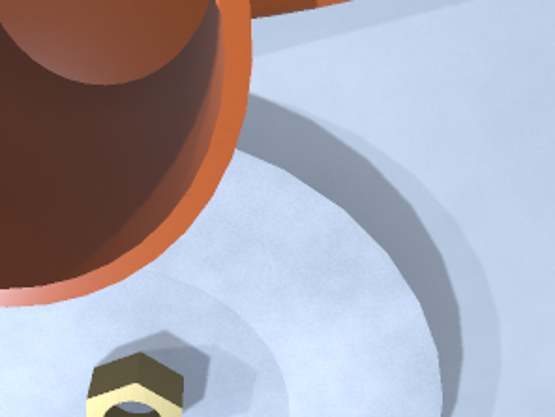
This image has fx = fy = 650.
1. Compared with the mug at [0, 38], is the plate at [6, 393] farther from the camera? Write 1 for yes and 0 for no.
1
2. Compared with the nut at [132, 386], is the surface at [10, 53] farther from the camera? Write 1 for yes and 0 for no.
0
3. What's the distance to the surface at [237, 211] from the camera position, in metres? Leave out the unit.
0.190
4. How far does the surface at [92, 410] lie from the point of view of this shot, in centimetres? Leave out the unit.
20.5
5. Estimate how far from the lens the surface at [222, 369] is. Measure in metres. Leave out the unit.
0.223
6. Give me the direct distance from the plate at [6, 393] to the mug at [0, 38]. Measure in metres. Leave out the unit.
0.126
